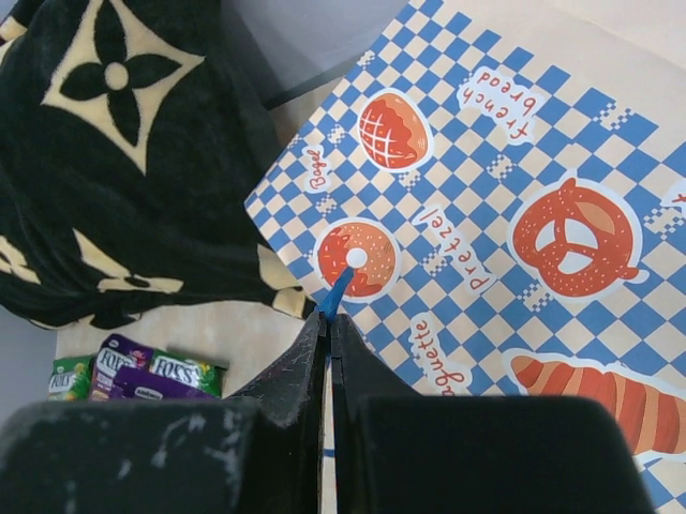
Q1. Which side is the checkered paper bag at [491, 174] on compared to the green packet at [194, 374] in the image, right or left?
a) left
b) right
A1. b) right

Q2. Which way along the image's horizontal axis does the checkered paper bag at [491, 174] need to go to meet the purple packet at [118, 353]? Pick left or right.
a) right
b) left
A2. b) left

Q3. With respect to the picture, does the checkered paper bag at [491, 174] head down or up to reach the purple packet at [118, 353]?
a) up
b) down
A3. b) down

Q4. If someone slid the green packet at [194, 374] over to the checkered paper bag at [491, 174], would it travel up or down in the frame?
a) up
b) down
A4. a) up

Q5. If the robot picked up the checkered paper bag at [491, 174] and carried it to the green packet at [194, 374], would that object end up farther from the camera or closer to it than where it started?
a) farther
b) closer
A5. a) farther

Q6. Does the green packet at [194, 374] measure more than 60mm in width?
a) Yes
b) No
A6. b) No

